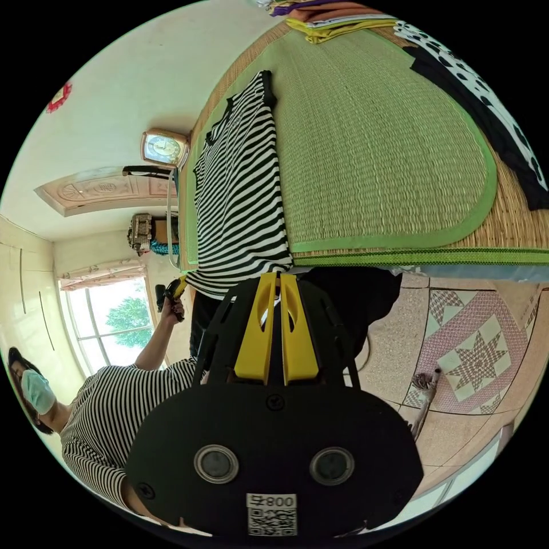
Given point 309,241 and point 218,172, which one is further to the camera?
point 218,172

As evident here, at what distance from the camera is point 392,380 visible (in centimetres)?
57.9

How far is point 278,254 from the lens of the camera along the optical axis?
0.247 metres

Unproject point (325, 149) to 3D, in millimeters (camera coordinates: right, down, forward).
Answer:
(62, -166, 164)

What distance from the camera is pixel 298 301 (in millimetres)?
93

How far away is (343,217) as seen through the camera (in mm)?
164

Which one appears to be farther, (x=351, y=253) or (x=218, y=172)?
(x=218, y=172)

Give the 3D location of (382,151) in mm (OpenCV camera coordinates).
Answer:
(110, -131, 114)

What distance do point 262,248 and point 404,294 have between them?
0.626 m

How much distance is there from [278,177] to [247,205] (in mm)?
91

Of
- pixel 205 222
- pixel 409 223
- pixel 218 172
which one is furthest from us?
pixel 205 222

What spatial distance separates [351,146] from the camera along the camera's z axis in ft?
0.456

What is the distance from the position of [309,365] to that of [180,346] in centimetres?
392.1

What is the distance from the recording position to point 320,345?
69mm

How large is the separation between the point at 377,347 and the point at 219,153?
1036 millimetres

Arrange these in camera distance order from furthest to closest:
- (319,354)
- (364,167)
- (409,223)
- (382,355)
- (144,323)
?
(144,323), (382,355), (364,167), (409,223), (319,354)

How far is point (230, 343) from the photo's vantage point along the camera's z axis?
0.069 meters

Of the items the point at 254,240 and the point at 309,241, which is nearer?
the point at 309,241

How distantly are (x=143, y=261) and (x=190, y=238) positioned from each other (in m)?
2.627

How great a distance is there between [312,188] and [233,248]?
229 mm

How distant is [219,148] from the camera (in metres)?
0.411

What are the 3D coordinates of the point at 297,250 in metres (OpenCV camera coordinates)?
(0.028, -0.037, 0.219)

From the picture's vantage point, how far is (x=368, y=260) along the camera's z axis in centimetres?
15.1
